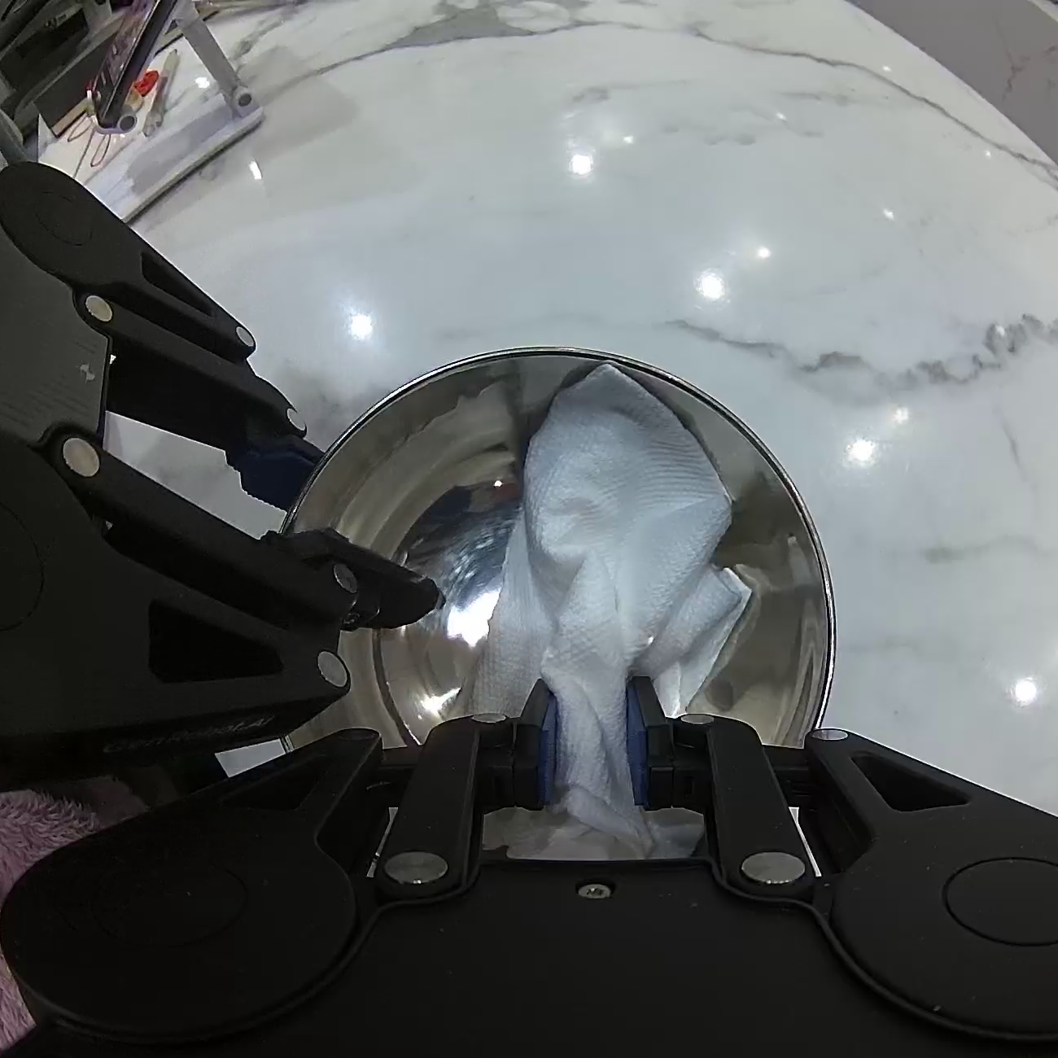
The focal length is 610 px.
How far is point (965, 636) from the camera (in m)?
0.167
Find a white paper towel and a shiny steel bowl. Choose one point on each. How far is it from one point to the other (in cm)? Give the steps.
White paper towel: pixel (610, 589), depth ≈ 13.7 cm
Shiny steel bowl: pixel (421, 483), depth ≈ 14.2 cm
Difference across the image ≈ 5.2 cm
Depth difference = 14.2 - 13.7 = 0.5 cm
Distance = √(difference across the image² + depth difference²) = √(5.2² + 0.5²) = 5.2 cm
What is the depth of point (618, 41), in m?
0.214
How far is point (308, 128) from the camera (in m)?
0.195
